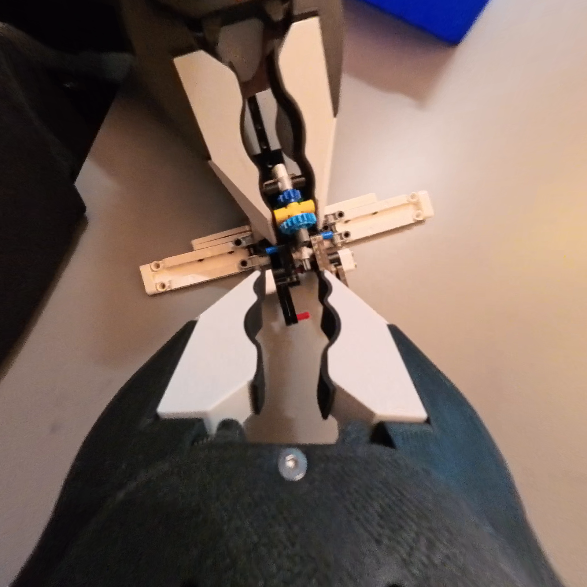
**Question:** Estimate depth: point 175,298. I need it in inches.
**Answer:** From the lens, point 175,298 is about 7.6 inches away.

**Question:** Please tell me the depth of point 578,184 as seen from the camera. I need it in inches.
**Answer:** The distance from the camera to point 578,184 comes out to 8.6 inches.

**Question:** Say the depth of point 524,280. I need it in inches.
**Answer:** Point 524,280 appears at a camera distance of 8.0 inches.

**Question:** Which is closer to the camera if you compare point 161,156 and point 184,334?
**Answer:** Measured from the camera, the closer of point 161,156 and point 184,334 is point 184,334.

**Question:** Calculate the distance from point 161,156 to point 175,298. I need it in inches.
**Answer:** The vector from point 161,156 to point 175,298 has a length of 5.0 inches.

**Question:** Tell me how far into the scene point 149,346 sits, measured from the camera. I need it in inches.
**Answer:** The distance between the lens and point 149,346 is 7.3 inches.

**Question:** Distance of point 308,544 from the lens (inches)?
**Answer:** The distance between the lens and point 308,544 is 1.6 inches.

